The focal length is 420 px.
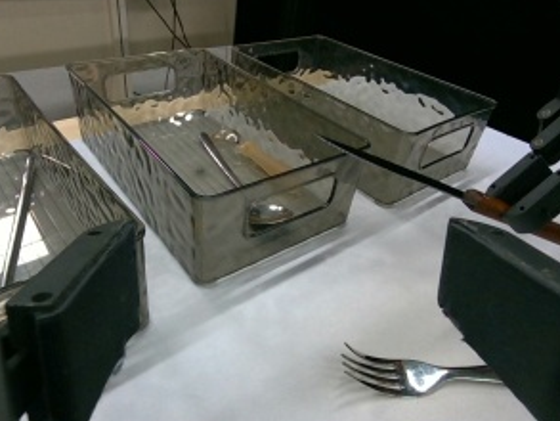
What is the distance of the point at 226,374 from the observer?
9.27 inches

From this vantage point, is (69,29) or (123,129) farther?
(69,29)

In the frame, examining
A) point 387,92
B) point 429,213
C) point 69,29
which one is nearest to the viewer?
point 429,213

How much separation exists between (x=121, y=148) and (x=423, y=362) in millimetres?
266

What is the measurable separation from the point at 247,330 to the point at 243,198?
83 mm

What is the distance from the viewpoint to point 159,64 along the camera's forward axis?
1.468 feet

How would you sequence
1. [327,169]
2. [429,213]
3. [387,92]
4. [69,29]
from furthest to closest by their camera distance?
[69,29] → [387,92] → [429,213] → [327,169]

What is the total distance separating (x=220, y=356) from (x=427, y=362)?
0.127 metres

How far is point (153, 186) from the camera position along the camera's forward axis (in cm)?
29.1

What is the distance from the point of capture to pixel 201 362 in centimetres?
23.9

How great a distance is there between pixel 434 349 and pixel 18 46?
1247 millimetres

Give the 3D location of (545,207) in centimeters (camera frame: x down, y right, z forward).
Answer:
(-0.2, 15.2, 24.5)

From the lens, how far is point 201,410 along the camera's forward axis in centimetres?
21.6

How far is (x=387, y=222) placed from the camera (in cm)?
37.3

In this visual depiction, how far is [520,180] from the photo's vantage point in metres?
0.263

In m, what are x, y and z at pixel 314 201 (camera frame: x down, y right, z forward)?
(-0.007, 0.029, 0.356)

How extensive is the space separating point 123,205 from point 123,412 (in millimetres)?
109

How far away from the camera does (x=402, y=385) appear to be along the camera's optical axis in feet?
0.791

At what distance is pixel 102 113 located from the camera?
13.39 inches

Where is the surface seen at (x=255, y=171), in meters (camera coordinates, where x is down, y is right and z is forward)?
(-0.039, -0.025, 0.410)

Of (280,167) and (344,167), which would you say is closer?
(344,167)

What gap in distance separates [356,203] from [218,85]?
0.211 metres

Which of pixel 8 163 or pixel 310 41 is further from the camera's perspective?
pixel 310 41
